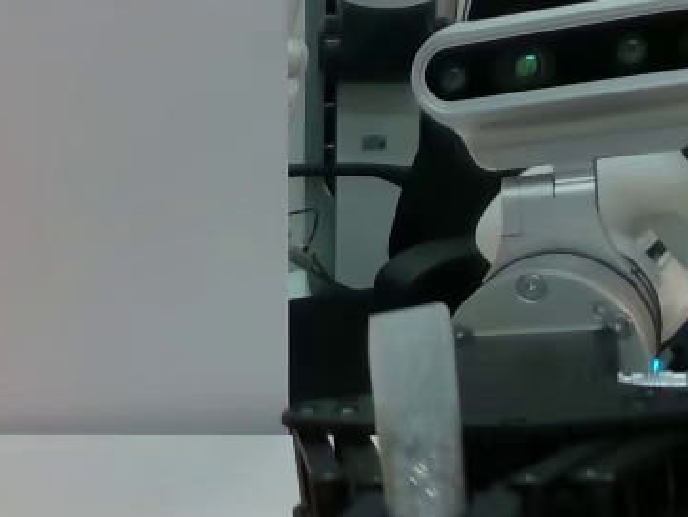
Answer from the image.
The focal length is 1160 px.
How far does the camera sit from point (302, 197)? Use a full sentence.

Along the camera's viewing axis, point (302, 197) is 2.450 m out.

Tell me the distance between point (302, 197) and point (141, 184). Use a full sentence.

A straight line from point (302, 197) to point (141, 184) would be 1.765 m long.

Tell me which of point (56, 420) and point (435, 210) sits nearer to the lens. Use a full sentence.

Comparing point (56, 420) with point (435, 210), the nearer to the camera is point (56, 420).

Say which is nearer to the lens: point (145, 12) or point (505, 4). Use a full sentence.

Between point (505, 4) and point (145, 12), the nearer to the camera turns out to be point (145, 12).

